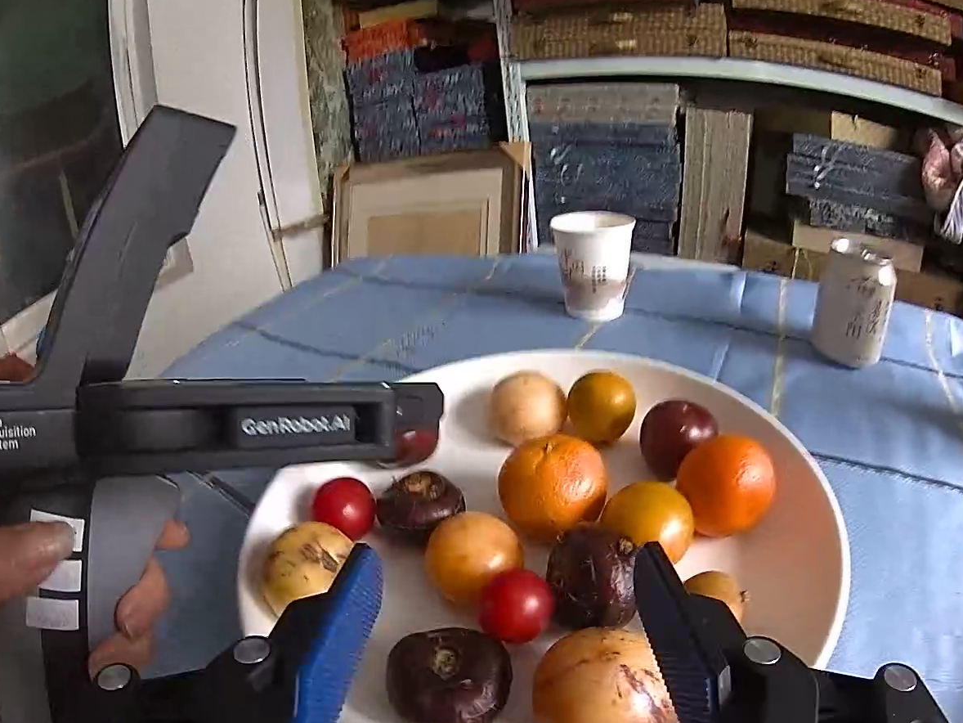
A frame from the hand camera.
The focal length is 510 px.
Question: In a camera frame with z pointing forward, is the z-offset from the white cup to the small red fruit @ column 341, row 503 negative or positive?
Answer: negative

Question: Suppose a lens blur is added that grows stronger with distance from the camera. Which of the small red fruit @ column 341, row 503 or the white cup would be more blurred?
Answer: the white cup

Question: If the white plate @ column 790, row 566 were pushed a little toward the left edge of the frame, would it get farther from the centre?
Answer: no

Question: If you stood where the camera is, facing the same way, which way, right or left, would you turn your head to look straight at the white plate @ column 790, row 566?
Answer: right

